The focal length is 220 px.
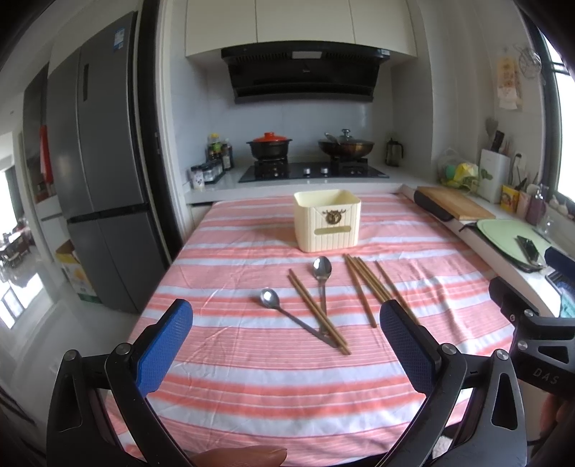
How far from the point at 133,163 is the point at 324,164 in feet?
3.43

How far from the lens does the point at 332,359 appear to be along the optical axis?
0.29 metres

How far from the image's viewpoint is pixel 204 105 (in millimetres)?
1130

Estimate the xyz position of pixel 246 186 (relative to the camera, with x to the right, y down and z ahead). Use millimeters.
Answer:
(-173, -229, 959)

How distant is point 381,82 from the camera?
3.748 feet

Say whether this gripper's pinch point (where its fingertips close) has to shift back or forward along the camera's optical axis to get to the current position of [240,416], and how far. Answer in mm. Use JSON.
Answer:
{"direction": "forward", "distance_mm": 85}

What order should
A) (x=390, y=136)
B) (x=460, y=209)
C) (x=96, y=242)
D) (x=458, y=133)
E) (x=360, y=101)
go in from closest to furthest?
(x=460, y=209)
(x=458, y=133)
(x=96, y=242)
(x=360, y=101)
(x=390, y=136)

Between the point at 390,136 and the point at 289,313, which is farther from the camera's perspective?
the point at 390,136

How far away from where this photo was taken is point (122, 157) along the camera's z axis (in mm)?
769

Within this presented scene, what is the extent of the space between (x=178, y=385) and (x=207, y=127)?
4.551 ft

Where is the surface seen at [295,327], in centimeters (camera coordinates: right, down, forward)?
(1.6, 15.3, 36.0)

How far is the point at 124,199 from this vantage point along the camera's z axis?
2.852 ft

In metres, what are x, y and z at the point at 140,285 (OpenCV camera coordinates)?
(-0.879, 0.289, 1.113)

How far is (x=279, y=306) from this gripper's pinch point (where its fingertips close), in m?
0.29

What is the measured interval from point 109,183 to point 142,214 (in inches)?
10.45

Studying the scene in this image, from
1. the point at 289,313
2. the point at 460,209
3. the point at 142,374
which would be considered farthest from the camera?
the point at 460,209

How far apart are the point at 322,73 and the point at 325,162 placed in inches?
22.52

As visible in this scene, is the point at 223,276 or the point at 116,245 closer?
the point at 223,276

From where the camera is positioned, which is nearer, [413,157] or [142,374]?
[142,374]

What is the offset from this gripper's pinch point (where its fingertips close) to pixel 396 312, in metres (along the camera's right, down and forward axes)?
(0.052, 0.000, -0.040)

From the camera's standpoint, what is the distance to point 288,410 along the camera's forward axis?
0.735ft

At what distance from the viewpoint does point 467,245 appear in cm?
51.4

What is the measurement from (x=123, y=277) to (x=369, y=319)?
1.38 m

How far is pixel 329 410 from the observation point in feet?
0.71

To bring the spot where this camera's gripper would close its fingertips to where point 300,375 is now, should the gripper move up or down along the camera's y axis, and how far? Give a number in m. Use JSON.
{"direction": "down", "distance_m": 0.161}

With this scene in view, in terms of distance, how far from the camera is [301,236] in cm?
55.6

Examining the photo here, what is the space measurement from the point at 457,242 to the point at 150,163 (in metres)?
1.19
